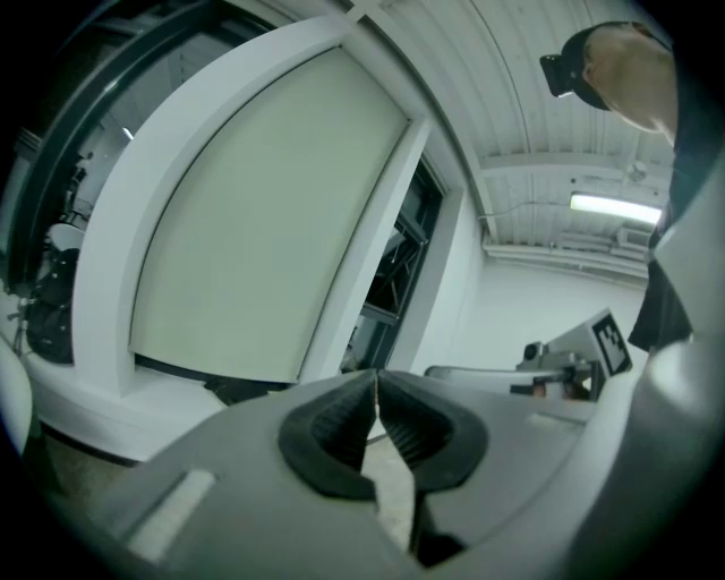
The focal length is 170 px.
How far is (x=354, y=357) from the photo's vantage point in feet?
4.715

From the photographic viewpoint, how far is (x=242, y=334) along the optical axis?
1.854 feet

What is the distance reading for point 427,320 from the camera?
1.231 m

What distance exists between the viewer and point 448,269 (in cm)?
130.9

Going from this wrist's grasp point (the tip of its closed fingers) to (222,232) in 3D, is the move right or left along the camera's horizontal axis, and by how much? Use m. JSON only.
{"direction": "left", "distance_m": 0.493}

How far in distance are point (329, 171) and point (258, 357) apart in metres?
0.866

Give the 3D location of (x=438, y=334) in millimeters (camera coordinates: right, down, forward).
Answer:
(632, 408, 1403)

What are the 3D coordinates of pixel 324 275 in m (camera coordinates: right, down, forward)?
(-0.195, -0.058, 0.772)

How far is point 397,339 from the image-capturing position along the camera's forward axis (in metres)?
1.337

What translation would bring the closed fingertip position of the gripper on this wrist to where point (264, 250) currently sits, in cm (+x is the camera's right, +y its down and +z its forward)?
(-39.0, -19.3, 46.4)

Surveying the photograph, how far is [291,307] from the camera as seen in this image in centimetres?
68.9

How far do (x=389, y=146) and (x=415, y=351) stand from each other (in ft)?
4.614

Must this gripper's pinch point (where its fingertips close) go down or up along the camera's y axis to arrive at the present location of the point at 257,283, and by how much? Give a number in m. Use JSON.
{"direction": "up", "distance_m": 0.071}

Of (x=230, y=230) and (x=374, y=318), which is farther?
(x=374, y=318)

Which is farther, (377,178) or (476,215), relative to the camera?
(476,215)

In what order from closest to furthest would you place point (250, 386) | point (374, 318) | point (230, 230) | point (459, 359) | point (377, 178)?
1. point (230, 230)
2. point (250, 386)
3. point (377, 178)
4. point (374, 318)
5. point (459, 359)

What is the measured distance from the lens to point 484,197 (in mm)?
1437

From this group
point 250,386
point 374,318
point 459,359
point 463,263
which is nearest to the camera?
point 250,386

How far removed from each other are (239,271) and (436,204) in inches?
66.62

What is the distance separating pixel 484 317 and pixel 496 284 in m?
0.512

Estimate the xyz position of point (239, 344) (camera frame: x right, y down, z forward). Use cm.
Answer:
(-49.7, 22.2, 55.8)

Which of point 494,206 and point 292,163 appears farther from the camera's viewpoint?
point 494,206

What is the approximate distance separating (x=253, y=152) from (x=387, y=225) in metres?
0.636

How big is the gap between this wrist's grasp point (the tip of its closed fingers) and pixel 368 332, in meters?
1.435

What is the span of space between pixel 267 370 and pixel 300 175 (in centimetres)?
84.4

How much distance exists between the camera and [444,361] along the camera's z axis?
5.475 feet

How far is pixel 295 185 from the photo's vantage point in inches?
23.30
